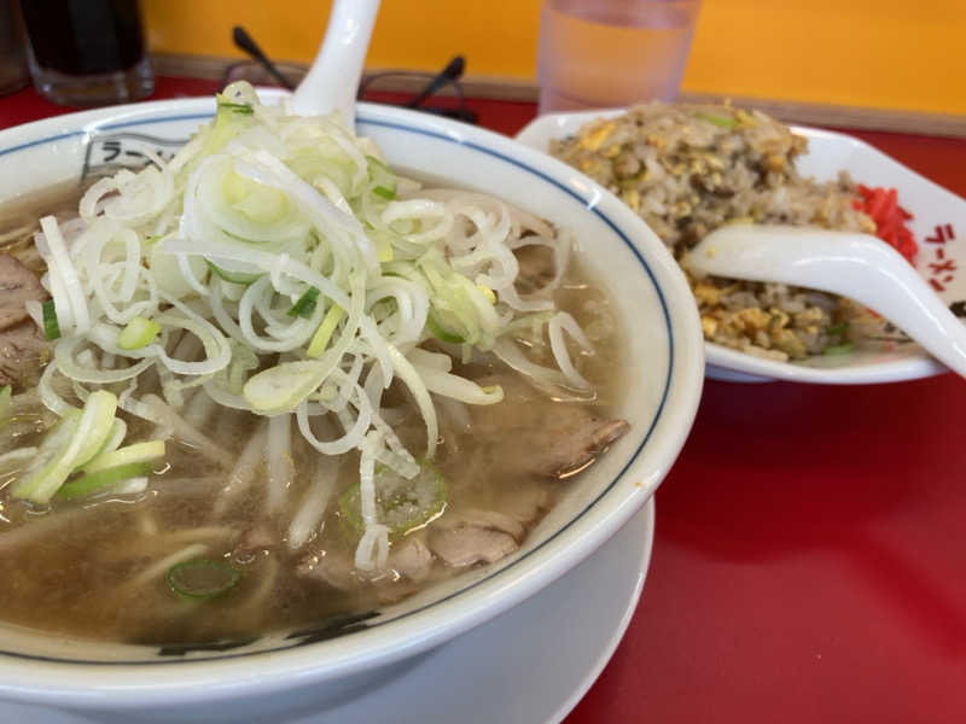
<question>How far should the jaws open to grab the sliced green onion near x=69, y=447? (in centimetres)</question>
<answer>1.2 centimetres</answer>
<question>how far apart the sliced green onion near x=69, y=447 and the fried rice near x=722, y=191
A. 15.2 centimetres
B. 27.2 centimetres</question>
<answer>B</answer>
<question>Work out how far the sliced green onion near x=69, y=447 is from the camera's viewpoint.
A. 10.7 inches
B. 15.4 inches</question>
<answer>A</answer>
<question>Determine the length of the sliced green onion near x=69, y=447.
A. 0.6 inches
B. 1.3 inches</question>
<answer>B</answer>
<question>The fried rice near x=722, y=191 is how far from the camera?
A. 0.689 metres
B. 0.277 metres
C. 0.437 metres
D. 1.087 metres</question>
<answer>C</answer>
